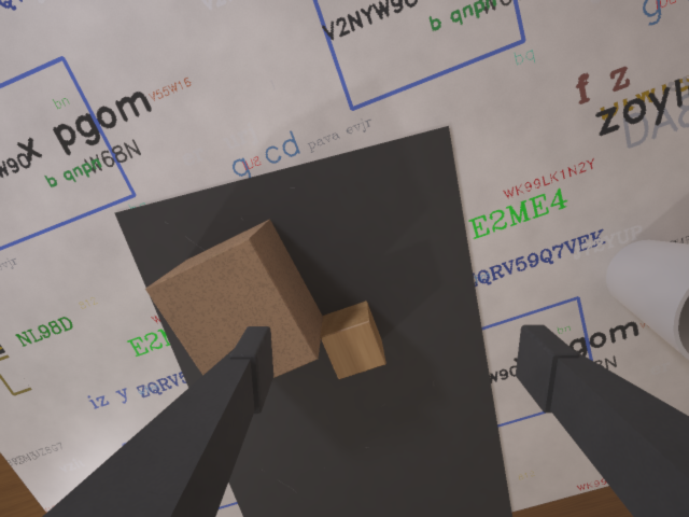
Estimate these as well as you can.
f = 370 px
Q1. Would the box seen at column 241, row 301 be farther from the viewpoint than the block seen at column 352, row 340?
(A) No
(B) Yes
A1. A

Q2. Depth reading at the cup seen at column 655, row 288?
(A) 17.1 centimeters
(B) 25.6 centimeters
(C) 11.4 centimeters
A2. B

Q3. How far does pixel column 674, row 233 lie from the point of view of this shot?
(A) 30.5 centimeters
(B) 70.8 centimeters
(C) 107.9 centimeters
(D) 46.4 centimeters
A3. A

Q4. Tell me whether pixel column 420, row 9 is closer to the camera than pixel column 412, row 425.
(A) Yes
(B) No
A4. A

Q5. how far away is pixel column 146, row 206 from the camera in this shot
(A) 29.8 centimeters
(B) 17.6 centimeters
(C) 6.1 centimeters
(D) 10.4 centimeters
A5. A

Q6. How far is pixel column 613, row 292 from where the picture was taken?
(A) 132.8 centimeters
(B) 274.9 centimeters
(C) 31.0 centimeters
(D) 64.2 centimeters
A6. C

